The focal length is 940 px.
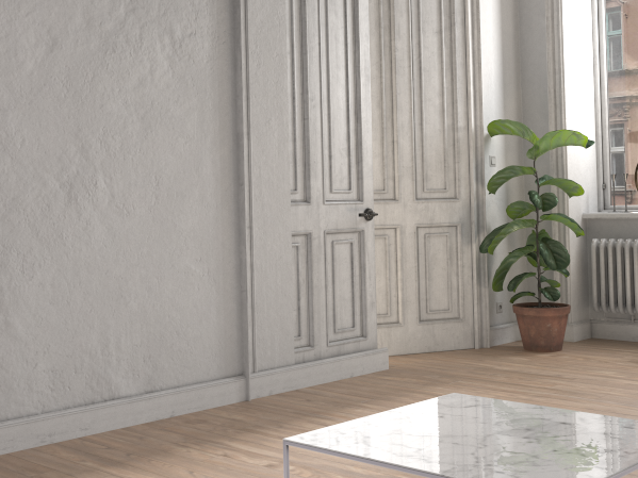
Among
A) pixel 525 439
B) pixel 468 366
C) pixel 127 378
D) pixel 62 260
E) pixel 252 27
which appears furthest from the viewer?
pixel 468 366

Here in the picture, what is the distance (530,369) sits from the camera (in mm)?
6010

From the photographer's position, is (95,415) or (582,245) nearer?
(95,415)

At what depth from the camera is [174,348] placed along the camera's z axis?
15.9 feet

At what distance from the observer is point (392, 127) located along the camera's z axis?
6.59 m

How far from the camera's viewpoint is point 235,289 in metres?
5.15

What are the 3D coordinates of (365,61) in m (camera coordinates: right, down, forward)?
(0.30, -1.13, 6.00)

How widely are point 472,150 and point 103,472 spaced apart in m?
3.92

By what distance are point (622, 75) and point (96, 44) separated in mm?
4454

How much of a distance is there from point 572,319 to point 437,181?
1.49m

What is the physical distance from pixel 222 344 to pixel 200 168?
950mm

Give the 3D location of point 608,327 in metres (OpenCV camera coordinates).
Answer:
(2.15, 0.65, 7.25)

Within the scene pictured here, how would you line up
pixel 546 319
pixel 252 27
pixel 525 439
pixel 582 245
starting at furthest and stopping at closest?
pixel 582 245, pixel 546 319, pixel 252 27, pixel 525 439

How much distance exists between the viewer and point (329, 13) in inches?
227

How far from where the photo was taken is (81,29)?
14.4 feet

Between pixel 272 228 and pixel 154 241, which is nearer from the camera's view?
pixel 154 241

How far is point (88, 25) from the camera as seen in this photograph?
4.43 m

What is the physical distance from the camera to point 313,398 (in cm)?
521

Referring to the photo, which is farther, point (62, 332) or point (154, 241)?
point (154, 241)

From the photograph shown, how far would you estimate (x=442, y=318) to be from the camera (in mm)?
6793

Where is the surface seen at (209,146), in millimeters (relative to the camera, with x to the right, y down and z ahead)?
(-586, -495, 5001)

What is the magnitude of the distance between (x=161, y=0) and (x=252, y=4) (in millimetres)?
655

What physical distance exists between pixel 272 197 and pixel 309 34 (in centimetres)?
104
